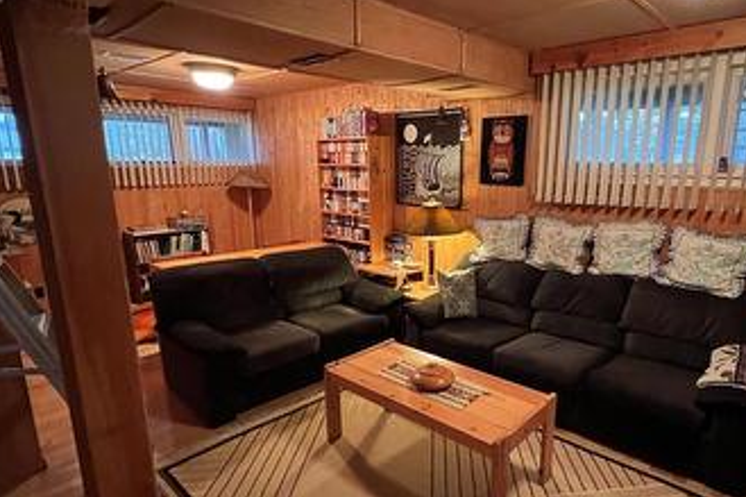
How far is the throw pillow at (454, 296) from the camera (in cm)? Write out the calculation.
Edge pixels: (457, 269), (457, 318)
Real size ≈ 36.9 cm
Size in pixels = 318 - 269 = 49 px
Focal length ≈ 470 px
Distance from the camera = focal length * real size / size in pixels = 470 * 36.9 / 49 = 353.9 cm
